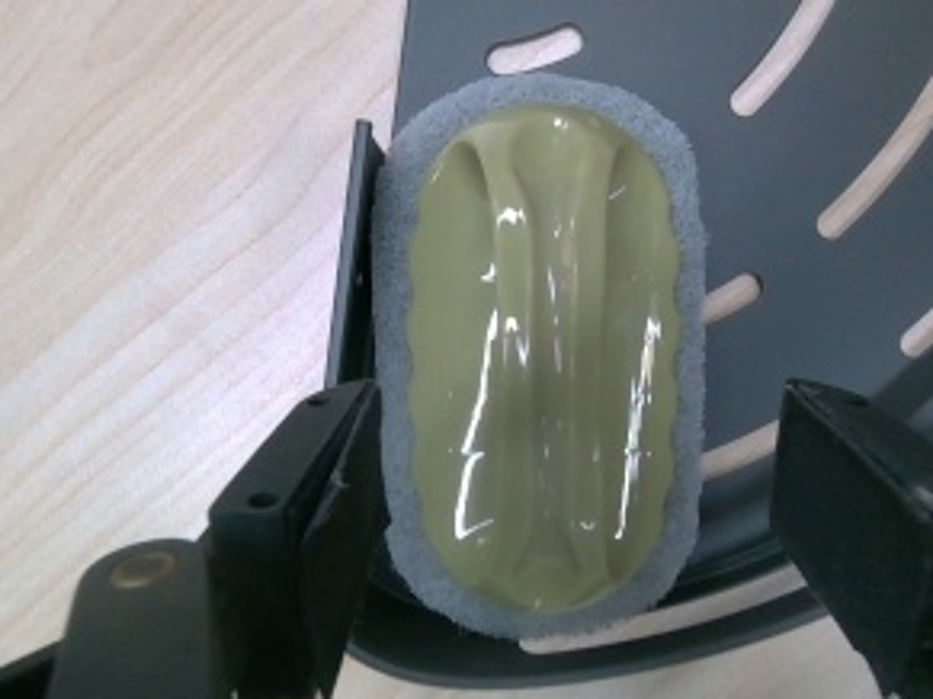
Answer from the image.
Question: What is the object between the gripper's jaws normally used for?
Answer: Scrubbing and cleaning surfaces

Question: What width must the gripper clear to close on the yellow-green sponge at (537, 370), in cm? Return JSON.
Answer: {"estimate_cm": 7.9}

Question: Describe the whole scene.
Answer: A scrubbing sponge with a glossy olive-green plastic grip and a grey pad rests on a dark, slotted plastic piece. Beneath that is a pale surface with a wood-grain pattern. Black gripper jaws reach in from the lower left and right.

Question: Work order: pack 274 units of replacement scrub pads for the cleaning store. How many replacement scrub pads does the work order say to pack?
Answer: 274 units

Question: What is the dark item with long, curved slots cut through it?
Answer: A slotted plastic tray or rack

